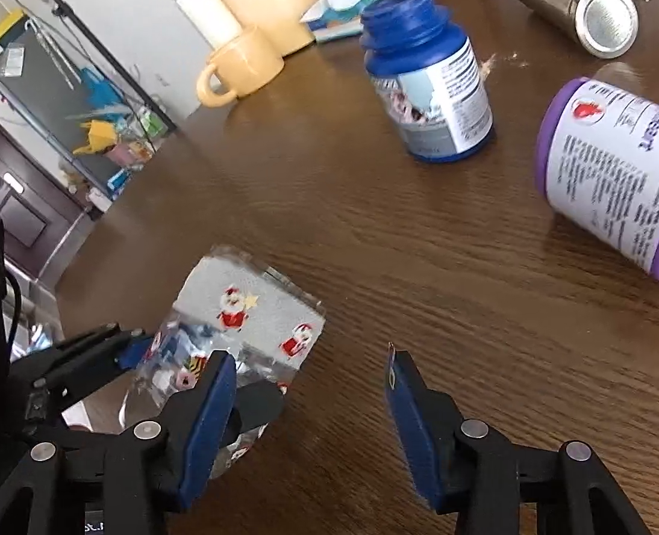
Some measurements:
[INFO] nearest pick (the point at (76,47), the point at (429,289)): The point at (429,289)
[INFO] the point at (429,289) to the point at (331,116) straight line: 21 cm
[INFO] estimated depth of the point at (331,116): 32 cm
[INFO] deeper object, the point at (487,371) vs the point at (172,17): The point at (172,17)
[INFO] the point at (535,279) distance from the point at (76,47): 284 cm
